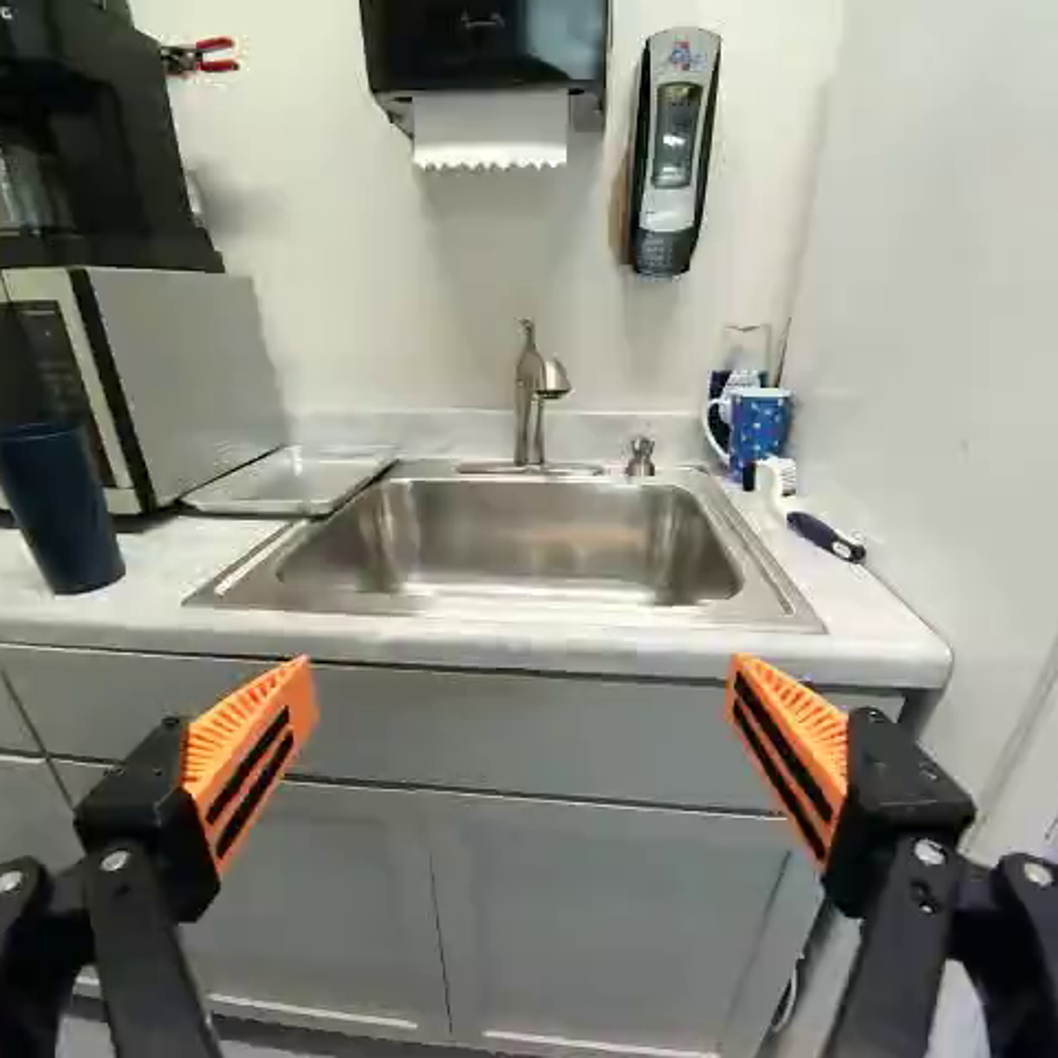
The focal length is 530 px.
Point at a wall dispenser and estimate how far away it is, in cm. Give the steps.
Pixel: (488, 82)
Opposite edges: (371, 83), (602, 83)
Apparent size = 602 − 371 = 231 px
Actual size ≈ 28.4 cm
Depth = focal length × actual size / apparent size = 530 × 28.4 / 231 = 65.2 cm
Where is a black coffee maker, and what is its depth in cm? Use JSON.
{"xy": [42, 111], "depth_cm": 61.7}
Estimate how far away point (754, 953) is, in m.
0.63
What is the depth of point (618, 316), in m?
0.92
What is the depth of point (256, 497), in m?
0.82
